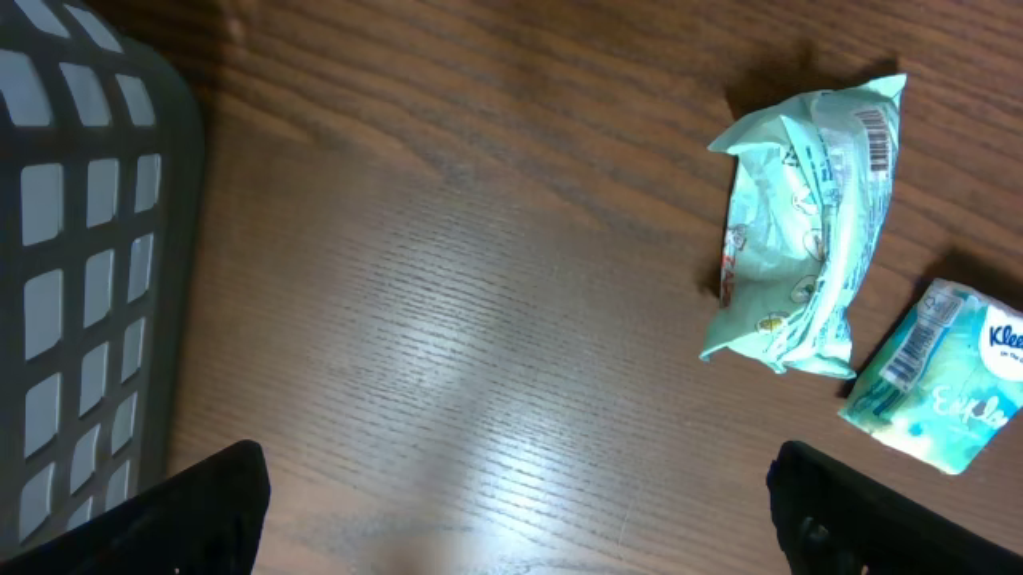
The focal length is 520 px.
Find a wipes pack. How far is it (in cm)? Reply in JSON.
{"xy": [808, 226], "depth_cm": 19.2}
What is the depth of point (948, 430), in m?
0.216
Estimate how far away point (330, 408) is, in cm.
27.3
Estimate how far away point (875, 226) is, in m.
0.196
